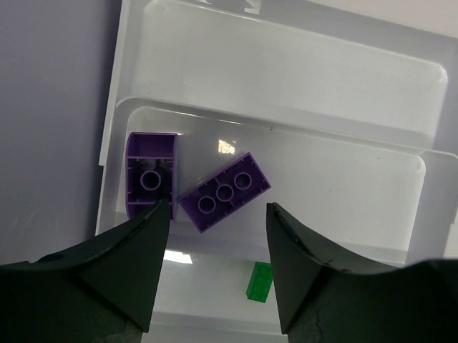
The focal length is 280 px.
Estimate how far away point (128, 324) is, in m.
0.091
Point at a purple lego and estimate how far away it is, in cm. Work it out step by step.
Location: (220, 196)
Endpoints: (188, 215), (260, 170)
Apparent size = sqrt((260 - 188)**2 + (215 - 170)**2) = 85 px
Real size ~ 6.3 cm
Depth = focal length * real size / apparent size = 280 * 6.3 / 85 = 20.8 cm
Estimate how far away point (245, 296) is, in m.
0.241
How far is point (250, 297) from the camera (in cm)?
23.3
